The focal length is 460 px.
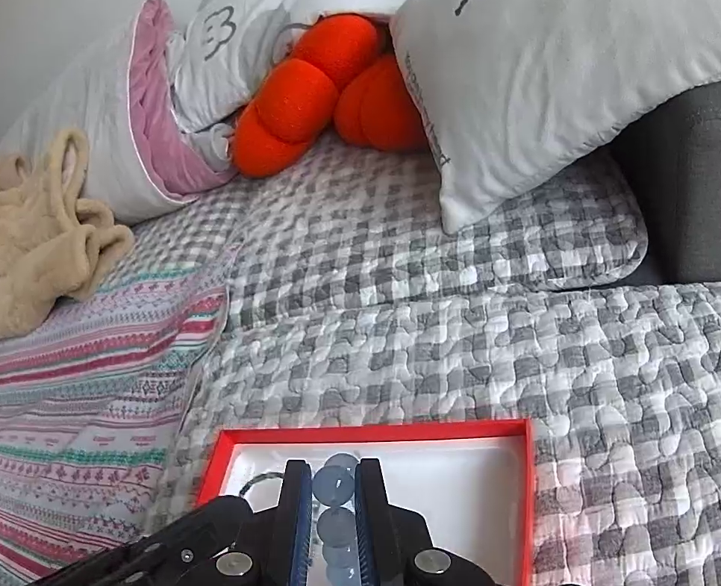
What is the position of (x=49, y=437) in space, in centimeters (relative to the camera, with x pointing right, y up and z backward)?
(-43.9, -19.0, -51.4)

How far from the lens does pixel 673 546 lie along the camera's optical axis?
0.541ft

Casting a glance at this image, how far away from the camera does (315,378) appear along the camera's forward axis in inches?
13.52

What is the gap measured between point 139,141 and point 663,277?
833 millimetres

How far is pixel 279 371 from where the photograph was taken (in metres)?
0.364

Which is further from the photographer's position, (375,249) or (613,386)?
(375,249)

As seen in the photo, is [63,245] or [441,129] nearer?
[441,129]

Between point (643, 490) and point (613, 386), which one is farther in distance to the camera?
point (613, 386)

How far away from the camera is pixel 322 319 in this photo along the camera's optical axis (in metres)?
0.400

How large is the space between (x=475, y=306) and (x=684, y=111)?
22.2 cm

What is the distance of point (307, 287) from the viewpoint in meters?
0.462

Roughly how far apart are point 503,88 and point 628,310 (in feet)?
0.639

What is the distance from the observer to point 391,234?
1.555 ft

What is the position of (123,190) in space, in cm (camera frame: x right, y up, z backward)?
(-45.1, 21.1, -78.9)

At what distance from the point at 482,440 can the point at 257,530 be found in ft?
0.494

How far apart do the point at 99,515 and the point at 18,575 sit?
0.621 ft

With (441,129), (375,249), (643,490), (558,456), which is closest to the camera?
(643,490)

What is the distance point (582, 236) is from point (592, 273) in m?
0.039

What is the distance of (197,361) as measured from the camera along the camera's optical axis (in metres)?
0.447

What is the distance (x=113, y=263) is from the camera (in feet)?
2.617

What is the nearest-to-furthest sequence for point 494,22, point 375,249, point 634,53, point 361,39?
point 634,53 < point 494,22 < point 375,249 < point 361,39

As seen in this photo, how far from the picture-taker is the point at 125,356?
1.843 ft

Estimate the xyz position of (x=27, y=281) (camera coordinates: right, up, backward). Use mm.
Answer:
(-617, 45, -693)
